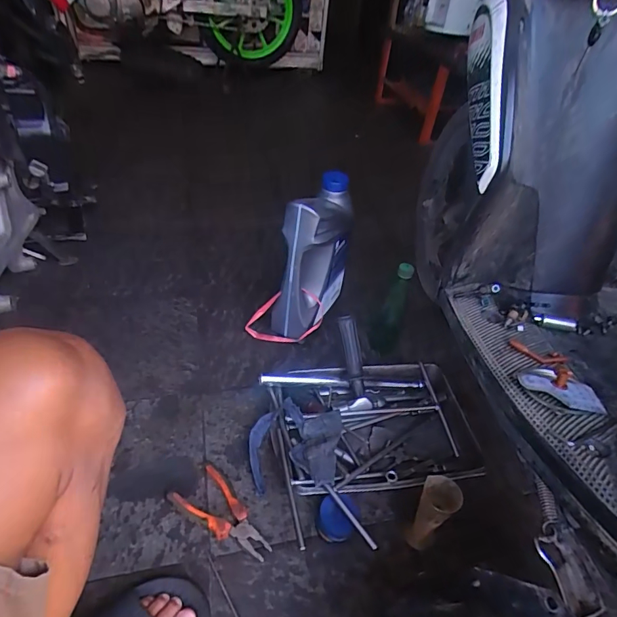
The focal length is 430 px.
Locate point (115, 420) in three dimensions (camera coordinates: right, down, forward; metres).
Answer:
(-0.160, 0.093, 0.358)

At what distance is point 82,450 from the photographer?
0.323 meters

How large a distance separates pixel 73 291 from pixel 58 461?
78.5cm

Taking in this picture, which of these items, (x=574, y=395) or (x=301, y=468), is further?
(x=301, y=468)

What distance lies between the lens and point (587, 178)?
60.2 cm

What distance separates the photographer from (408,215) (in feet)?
3.866

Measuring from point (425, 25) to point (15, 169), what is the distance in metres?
2.047

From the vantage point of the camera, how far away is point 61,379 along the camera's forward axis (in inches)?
12.02

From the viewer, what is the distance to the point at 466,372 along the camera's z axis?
2.961ft

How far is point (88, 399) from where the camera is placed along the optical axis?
0.319 m

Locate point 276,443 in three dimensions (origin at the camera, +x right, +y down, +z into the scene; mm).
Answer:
(-53, 225, 719)

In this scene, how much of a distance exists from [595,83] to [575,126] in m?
0.051

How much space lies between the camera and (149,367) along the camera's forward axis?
2.823ft

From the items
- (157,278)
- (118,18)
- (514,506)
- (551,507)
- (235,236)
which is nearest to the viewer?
(551,507)

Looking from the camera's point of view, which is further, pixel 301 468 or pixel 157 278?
pixel 157 278

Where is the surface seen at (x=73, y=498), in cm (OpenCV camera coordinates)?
(-17.8, 14.4, 32.7)

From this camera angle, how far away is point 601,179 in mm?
601

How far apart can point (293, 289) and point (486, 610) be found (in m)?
0.592

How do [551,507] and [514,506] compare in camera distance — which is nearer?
[551,507]

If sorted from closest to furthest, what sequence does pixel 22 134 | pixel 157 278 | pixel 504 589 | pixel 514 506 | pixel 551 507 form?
pixel 504 589
pixel 551 507
pixel 514 506
pixel 22 134
pixel 157 278

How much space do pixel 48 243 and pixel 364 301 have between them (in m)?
0.796

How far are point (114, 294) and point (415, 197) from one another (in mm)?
816

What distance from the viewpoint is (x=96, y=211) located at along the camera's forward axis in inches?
48.10
